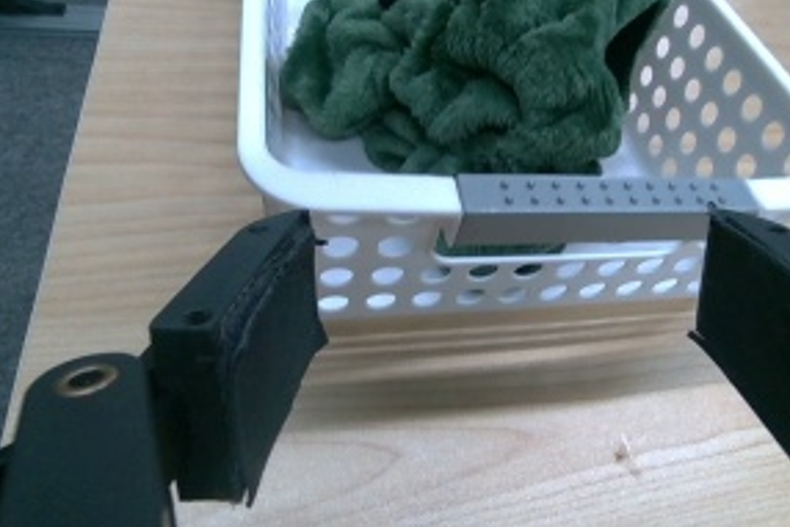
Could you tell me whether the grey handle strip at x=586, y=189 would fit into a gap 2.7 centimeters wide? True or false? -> True.
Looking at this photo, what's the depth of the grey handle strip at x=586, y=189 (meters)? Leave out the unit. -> 0.142
